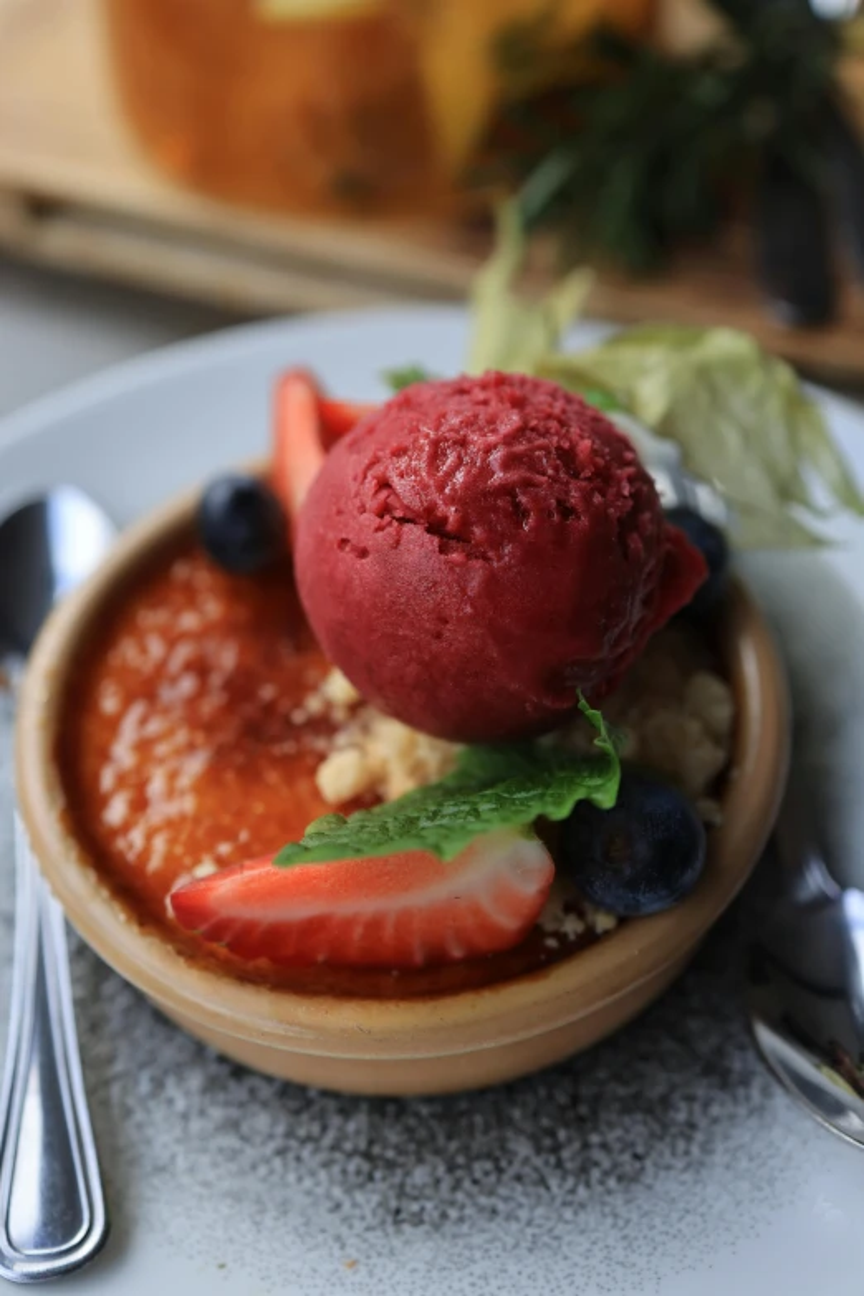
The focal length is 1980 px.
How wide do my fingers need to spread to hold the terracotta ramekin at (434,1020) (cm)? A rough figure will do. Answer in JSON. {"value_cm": 9}
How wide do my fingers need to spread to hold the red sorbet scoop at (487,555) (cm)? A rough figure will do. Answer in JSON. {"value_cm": 5}
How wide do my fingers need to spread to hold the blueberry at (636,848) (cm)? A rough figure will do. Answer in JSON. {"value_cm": 2}
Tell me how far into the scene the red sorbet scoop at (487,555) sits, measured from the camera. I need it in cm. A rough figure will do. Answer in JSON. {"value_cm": 25}
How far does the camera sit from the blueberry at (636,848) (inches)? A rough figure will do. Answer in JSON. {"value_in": 10}
